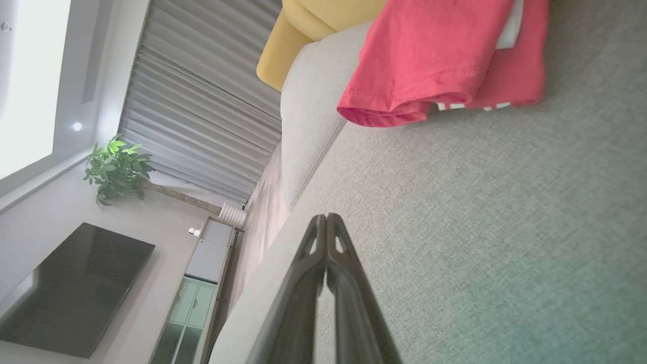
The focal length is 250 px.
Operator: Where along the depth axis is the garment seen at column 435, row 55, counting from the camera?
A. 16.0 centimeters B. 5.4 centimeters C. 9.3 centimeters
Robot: A. 16.0 centimeters
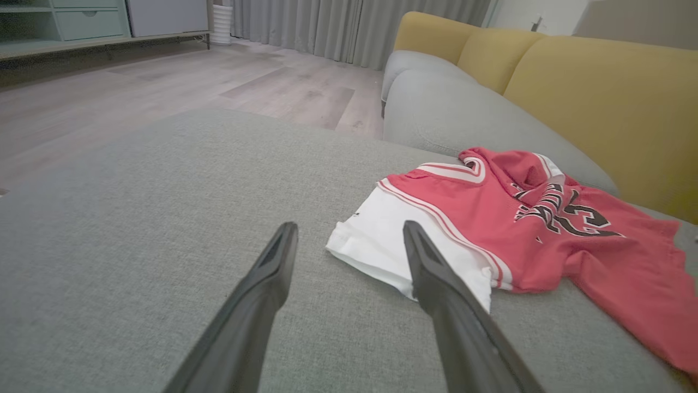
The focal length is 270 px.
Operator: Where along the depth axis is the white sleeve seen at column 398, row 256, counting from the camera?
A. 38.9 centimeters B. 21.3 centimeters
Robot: B. 21.3 centimeters
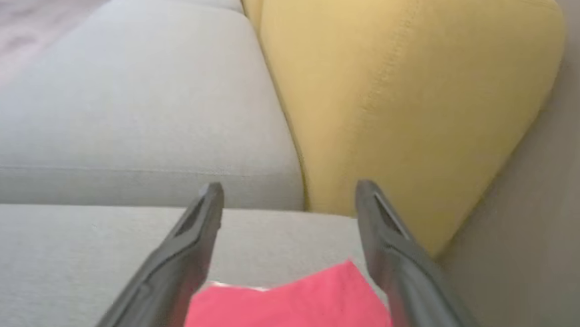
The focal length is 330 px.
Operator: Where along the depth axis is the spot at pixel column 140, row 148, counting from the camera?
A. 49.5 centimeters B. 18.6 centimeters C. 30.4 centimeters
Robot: A. 49.5 centimeters
